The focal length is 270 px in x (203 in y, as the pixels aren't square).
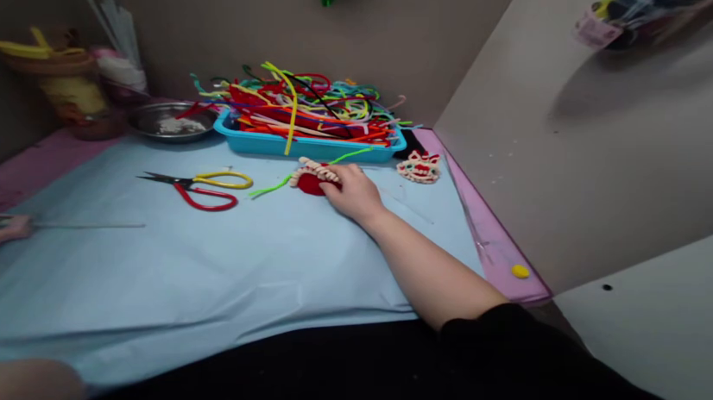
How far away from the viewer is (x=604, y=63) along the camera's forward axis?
314 millimetres

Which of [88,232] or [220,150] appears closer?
[88,232]

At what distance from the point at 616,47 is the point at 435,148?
0.42m

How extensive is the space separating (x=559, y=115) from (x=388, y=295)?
42.5 centimetres

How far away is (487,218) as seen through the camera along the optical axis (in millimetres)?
522

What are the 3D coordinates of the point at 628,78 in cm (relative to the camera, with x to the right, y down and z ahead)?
(33.4, -19.7, 29.7)

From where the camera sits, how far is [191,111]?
53.1 centimetres

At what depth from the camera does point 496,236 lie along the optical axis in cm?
49.2

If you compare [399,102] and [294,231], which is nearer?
[294,231]

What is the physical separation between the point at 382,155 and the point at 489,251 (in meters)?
0.31

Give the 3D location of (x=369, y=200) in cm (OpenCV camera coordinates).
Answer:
(1.9, -0.1, 40.3)

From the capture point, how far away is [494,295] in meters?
0.32

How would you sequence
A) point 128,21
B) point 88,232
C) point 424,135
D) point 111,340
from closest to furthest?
point 111,340 → point 88,232 → point 128,21 → point 424,135

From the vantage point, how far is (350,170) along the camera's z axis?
416mm

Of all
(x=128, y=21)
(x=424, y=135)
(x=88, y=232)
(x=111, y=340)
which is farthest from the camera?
(x=424, y=135)

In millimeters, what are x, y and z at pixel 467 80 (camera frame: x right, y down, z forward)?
(266, -380, 594)

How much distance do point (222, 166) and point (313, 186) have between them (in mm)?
171

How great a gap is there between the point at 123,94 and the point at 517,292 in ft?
2.79

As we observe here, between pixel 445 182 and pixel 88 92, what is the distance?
64.9 cm

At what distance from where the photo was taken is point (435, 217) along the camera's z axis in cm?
49.2

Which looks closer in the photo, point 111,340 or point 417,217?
point 111,340

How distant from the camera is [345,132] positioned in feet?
1.74

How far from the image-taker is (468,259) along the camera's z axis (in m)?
0.44
